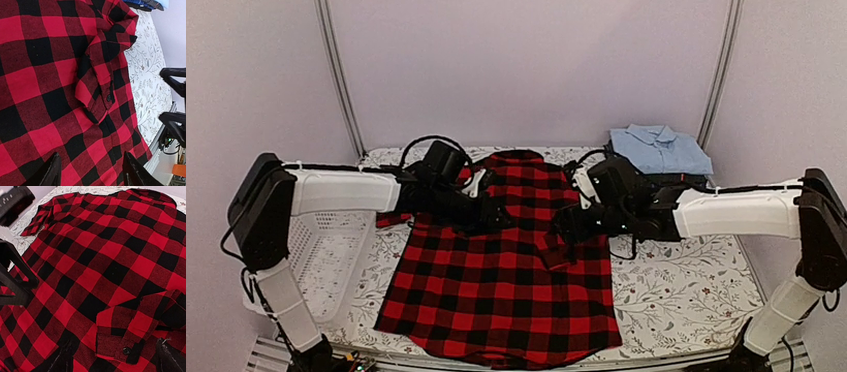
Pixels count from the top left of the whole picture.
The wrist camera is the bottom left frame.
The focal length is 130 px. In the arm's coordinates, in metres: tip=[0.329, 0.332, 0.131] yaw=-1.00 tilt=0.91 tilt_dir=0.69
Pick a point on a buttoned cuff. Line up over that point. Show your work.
Buttoned cuff: at (123, 346)
Going straight down, the gripper lands at: (124, 342)
Offset right in the image ~ -0.002 m
Offset up in the image ~ -0.007 m
Image right, in the arm's axes = (cos(yaw), sin(yaw)) = (cos(-1.00), sin(-1.00)) = (0.540, -0.841)
Image up, in the arm's axes = (-sin(yaw), cos(yaw)) = (0.841, 0.540)
Move = offset right * image right + offset up * image up = -0.002 * (0.540, -0.841) + (-0.007) * (0.841, 0.540) = (-0.007, -0.002) m
Goal = tip + move = (0.329, 0.332) + (-0.007, -0.002) = (0.322, 0.330) m
Length of the move = sqrt((-0.007)**2 + (-0.002)**2) = 0.007 m
Lined up already (within 0.02 m)? 0.007 < 0.02, so yes
